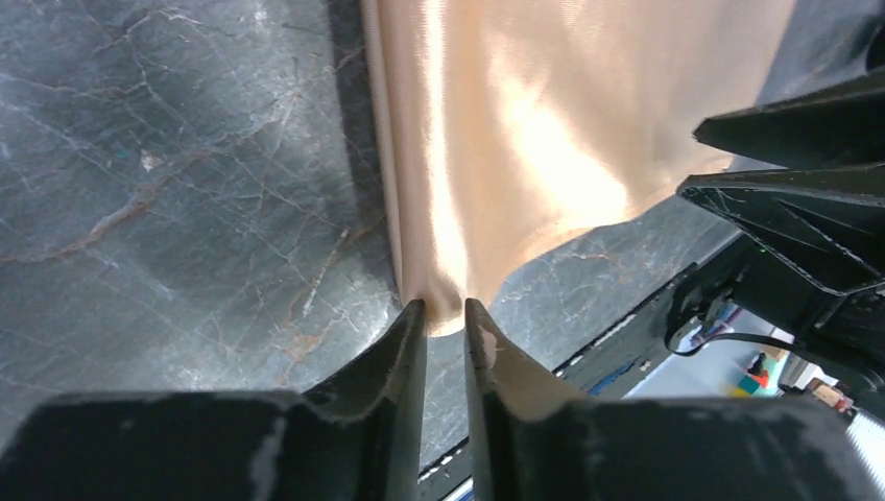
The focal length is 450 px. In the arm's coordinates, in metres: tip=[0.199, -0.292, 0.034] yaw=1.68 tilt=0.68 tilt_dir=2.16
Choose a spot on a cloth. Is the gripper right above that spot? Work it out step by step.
Cloth: pixel (545, 98)
Where the gripper would land: (421, 288)
Gap right in the image ≈ 0.061 m
Gap up in the image ≈ 0.054 m
Image right, in the arm's axes = (cos(yaw), sin(yaw)) = (cos(1.68), sin(1.68)) = (-0.109, 0.994)
Image up, in the arm's axes = (-sin(yaw), cos(yaw)) = (-0.994, -0.109)
Move = gap right · image right + gap up · image up = 0.061 · (-0.109, 0.994) + 0.054 · (-0.994, -0.109) = (-0.060, 0.055) m
Target = tip + move = (0.199, -0.292) + (-0.060, 0.055) = (0.139, -0.237) m
Length of the move = √((-0.060)² + 0.055²) = 0.081 m
Lined up (within 0.02 m)? 0.081 ≥ 0.02, so no
